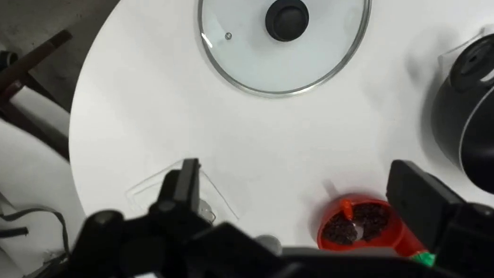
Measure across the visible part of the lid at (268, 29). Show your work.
True span ≈ 24.0 cm
Opposite edges: (200, 29), (365, 29)
Apparent span = 365 - 200 = 165 px
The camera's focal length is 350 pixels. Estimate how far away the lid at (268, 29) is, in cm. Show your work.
Depth = focal length · true span / apparent span = 350 · 24.0 / 165 = 50.9 cm
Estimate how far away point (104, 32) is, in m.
0.52
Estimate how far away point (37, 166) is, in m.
0.81
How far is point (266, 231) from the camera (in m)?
0.71
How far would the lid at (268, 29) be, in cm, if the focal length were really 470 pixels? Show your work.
Depth = focal length · true span / apparent span = 470 · 24.0 / 165 = 68.4 cm
